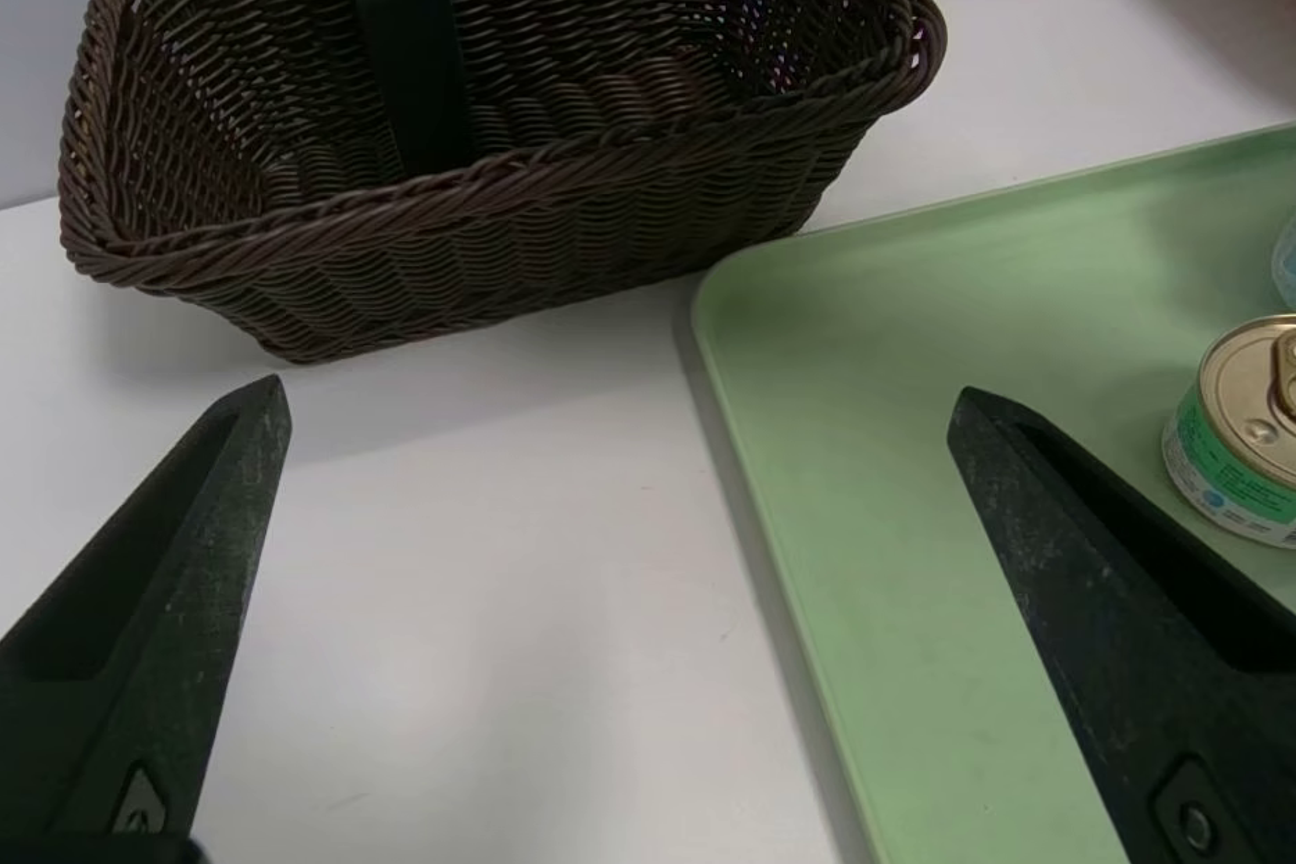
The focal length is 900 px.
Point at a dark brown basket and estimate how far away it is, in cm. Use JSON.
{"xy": [684, 75], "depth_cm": 42.8}
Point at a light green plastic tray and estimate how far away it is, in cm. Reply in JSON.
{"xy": [1048, 293], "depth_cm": 33.9}
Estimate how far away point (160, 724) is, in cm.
7.8
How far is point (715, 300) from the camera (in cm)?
35.8
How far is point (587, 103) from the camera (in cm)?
42.8
